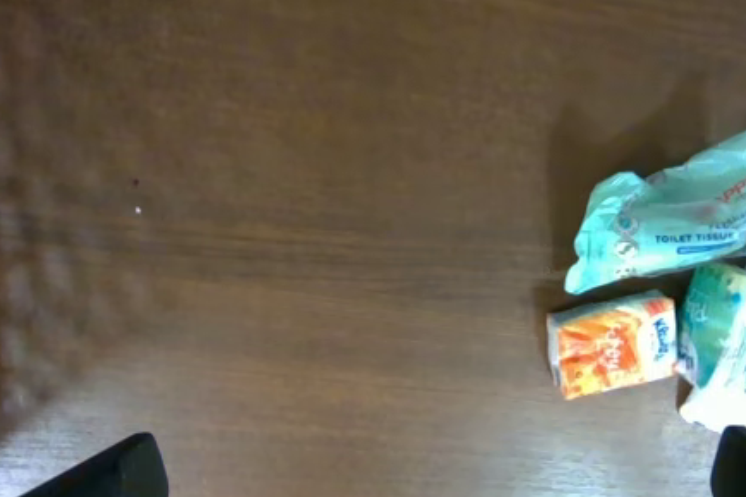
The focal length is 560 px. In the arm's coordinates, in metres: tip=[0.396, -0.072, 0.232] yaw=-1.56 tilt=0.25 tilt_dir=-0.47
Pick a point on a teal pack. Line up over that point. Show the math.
Teal pack: pixel (667, 214)
Going straight down, the gripper lands at: (393, 228)
Gap right in the picture: about 0.150 m
Gap up in the picture: about 0.012 m
Picture right, in the arm's axes = (cos(yaw), sin(yaw)) = (cos(-1.56), sin(-1.56)) = (0.011, -1.000)
Picture up, in the arm's axes = (-sin(yaw), cos(yaw)) = (1.000, 0.011)
Move = gap right * picture right + gap up * picture up = 0.150 * (0.011, -1.000) + 0.012 * (1.000, 0.011) = (0.014, -0.150) m
Target = tip + move = (0.396, -0.072) + (0.014, -0.150) = (0.410, -0.222) m
Distance to move = sqrt(0.014^2 + (-0.150)^2) = 0.151 m
Lined up already (within 0.02 m)? 0.151 >= 0.02, so no
